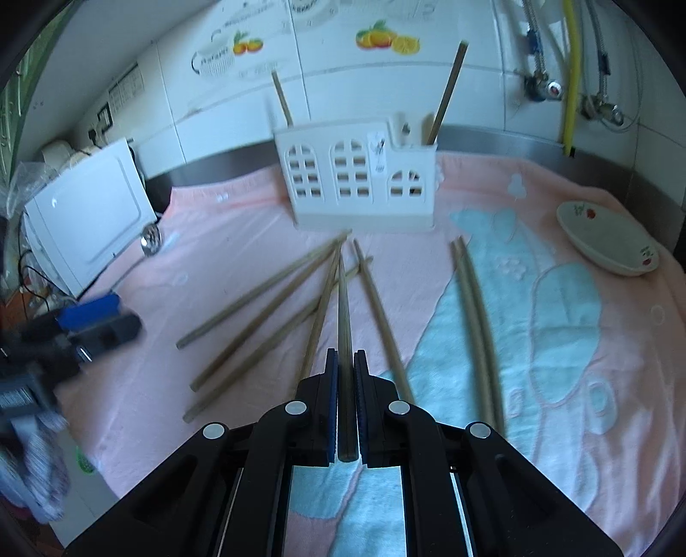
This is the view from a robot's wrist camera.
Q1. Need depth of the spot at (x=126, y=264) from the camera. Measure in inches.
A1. 14.9 inches.

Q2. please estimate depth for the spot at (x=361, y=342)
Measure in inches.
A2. 7.9 inches.

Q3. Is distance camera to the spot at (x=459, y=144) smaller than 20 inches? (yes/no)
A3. Yes.

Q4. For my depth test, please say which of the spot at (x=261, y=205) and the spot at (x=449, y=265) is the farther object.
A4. The spot at (x=261, y=205).

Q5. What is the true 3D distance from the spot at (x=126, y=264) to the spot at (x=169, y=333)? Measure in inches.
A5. 11.3 inches.

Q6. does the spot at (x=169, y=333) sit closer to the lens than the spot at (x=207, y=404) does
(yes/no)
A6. No.

